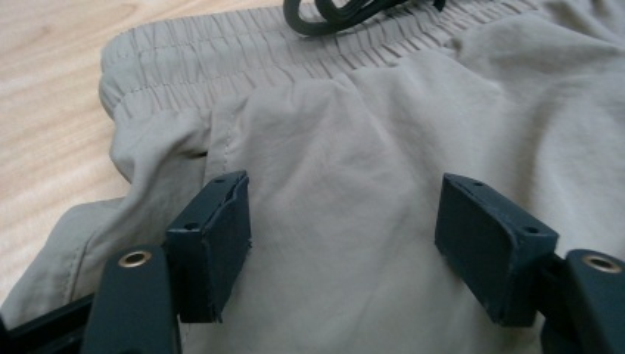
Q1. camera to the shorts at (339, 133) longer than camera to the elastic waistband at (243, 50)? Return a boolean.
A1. False

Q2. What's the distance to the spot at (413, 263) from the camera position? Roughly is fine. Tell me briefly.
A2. Approximately 4 inches.

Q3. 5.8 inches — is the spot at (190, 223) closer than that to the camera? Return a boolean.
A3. True

